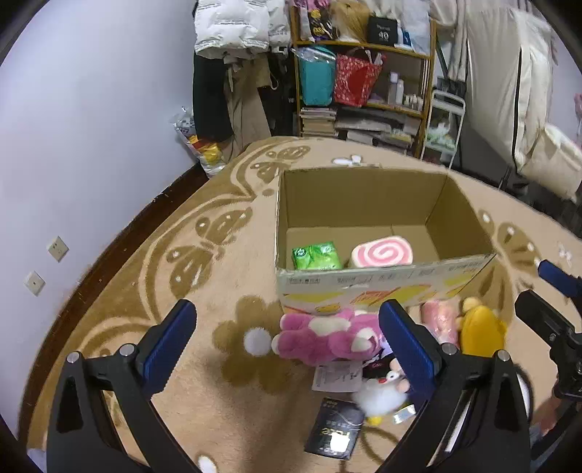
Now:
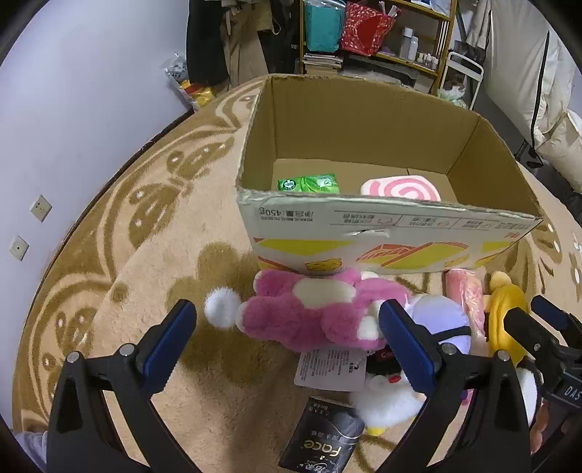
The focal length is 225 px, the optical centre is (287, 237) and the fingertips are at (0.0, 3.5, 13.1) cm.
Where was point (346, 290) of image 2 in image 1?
[343, 323]
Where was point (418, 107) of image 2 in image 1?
[395, 181]
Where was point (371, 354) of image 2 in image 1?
[365, 366]
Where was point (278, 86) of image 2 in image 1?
[289, 178]
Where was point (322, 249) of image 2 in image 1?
[325, 298]
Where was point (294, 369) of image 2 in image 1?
[311, 379]
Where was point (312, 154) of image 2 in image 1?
[315, 224]
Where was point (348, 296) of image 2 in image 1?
[345, 327]
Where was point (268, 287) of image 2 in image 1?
[291, 325]
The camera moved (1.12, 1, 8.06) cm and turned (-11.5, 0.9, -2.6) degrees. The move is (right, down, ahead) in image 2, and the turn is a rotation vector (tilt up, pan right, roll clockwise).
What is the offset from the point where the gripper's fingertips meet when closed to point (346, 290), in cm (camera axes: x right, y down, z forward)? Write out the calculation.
Same point in image 1: (343, 323)
Lens distortion: too large to triangulate
Depth by eye ≈ 14.4 cm
Right of the camera ≈ 3.9 cm
Down from the camera ≈ 3.6 cm
Offset = (right, down, depth) - fingertips = (3.9, 3.6, 14.4) - (0.0, 3.5, 13.1) = (3.9, 0.1, 1.3) cm
If I closed now, would that point be between the fingertips? maybe
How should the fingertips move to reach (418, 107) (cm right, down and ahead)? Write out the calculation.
Same point in image 1: (395, 181)
Lens distortion: too large to triangulate
Depth by eye ≈ 17.1 cm
Right of the camera ≈ 13.2 cm
Down from the camera ≈ -13.1 cm
Offset = (right, down, depth) - fingertips = (13.2, -13.1, 17.1) - (0.0, 3.5, 13.1) = (13.2, -16.6, 4.0) cm
If I closed now, would that point be between the fingertips? no
